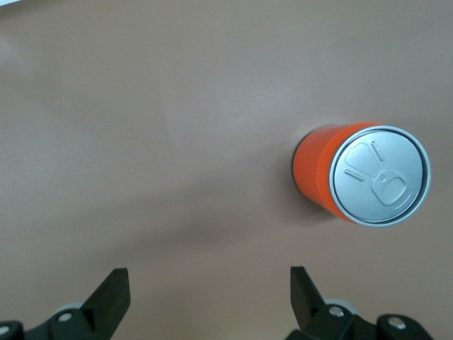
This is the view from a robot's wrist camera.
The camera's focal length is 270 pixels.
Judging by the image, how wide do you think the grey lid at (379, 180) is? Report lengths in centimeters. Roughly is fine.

16 cm

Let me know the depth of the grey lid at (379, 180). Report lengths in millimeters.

438 mm

